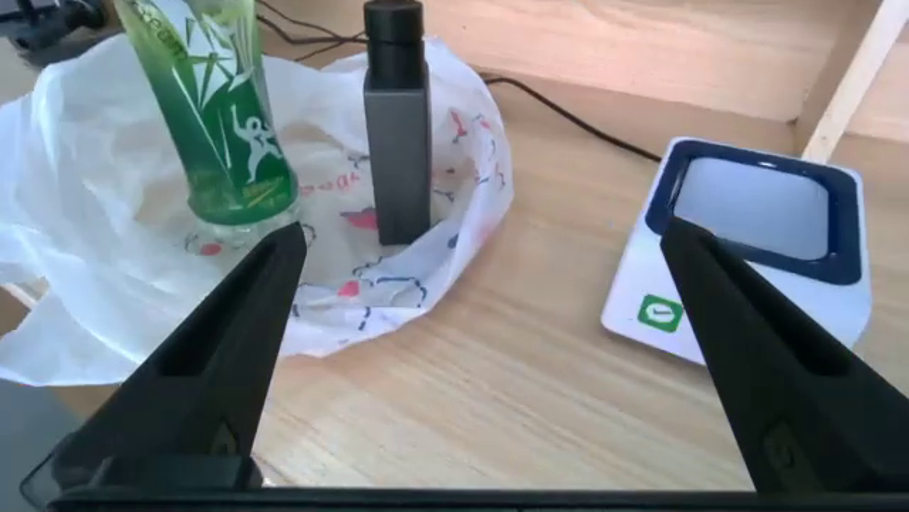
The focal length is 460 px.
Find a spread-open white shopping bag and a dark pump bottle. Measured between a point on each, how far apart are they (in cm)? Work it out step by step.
Spread-open white shopping bag: at (85, 171), depth ≈ 24.3 cm
Dark pump bottle: at (396, 125), depth ≈ 25.7 cm
Gap in the image plane ≈ 16.6 cm
Depth gap = 25.7 − 24.3 = 1.4 cm
Total distance = √(gap in the image plane² + depth gap²) = √(16.6² + 1.4²) = 16.7 cm
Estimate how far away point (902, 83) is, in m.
0.393
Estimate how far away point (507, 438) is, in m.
0.226
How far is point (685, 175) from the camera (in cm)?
26.1
